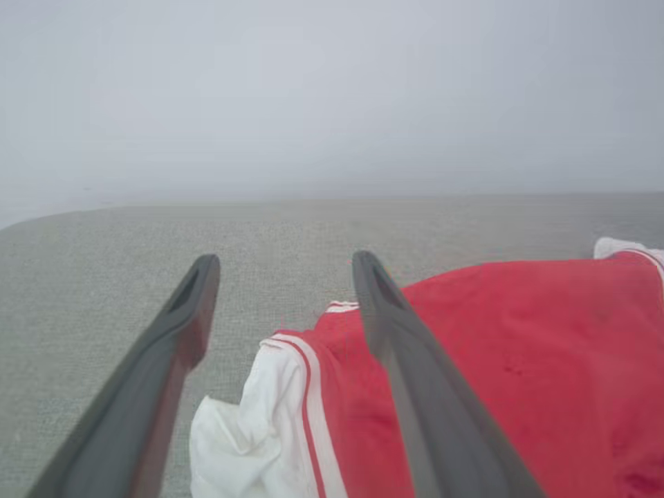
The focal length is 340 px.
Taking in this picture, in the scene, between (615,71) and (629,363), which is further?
(615,71)

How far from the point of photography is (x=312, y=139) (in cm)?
52.6

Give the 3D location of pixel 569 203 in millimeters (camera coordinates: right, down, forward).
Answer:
(284, -55, 421)

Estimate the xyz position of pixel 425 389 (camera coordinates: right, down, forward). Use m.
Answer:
(0.017, 0.026, 0.066)

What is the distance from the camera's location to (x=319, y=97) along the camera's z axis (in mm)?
485

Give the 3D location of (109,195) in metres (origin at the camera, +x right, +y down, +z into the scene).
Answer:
(-0.386, -0.093, 0.545)

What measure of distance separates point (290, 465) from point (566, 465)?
5.33 inches

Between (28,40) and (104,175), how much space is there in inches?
8.16

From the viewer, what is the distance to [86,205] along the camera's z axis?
55.1 cm

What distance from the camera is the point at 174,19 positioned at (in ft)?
1.303

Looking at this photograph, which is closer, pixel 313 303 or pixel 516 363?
pixel 516 363

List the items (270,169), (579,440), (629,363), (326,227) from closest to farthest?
(579,440)
(629,363)
(326,227)
(270,169)

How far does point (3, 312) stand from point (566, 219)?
559mm

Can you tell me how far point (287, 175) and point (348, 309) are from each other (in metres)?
0.361

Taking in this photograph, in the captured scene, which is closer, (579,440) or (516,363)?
(579,440)

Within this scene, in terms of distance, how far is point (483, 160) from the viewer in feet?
1.933

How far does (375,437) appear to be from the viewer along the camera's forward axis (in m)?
0.187

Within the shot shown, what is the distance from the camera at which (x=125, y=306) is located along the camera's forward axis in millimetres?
261

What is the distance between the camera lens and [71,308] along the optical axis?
0.844 feet

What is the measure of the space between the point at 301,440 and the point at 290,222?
226 mm

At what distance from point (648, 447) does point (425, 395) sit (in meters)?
0.187

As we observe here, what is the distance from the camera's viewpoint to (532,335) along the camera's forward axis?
0.701 feet

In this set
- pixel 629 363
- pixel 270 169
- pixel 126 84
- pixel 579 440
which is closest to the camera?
pixel 579 440
